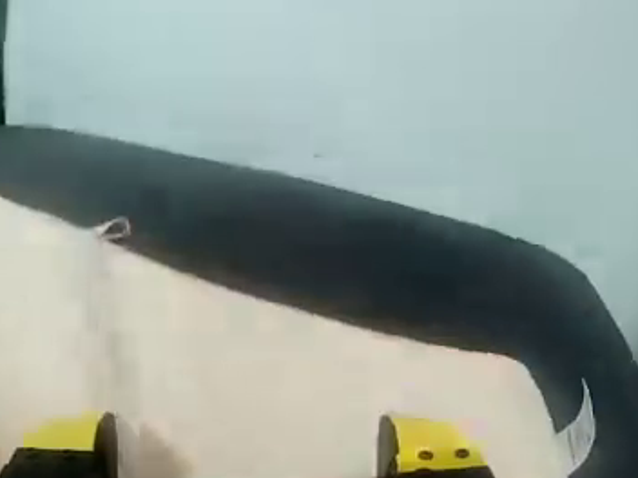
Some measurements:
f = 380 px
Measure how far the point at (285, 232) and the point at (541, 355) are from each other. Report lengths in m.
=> About 0.236 m.
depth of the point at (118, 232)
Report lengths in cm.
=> Somewhere near 27.2 cm.
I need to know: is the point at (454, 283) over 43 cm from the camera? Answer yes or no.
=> no
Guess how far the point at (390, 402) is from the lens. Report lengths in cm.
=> Estimated at 16.7 cm.
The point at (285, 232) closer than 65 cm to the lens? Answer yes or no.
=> yes
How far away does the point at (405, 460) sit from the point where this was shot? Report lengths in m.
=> Estimated at 0.082 m.
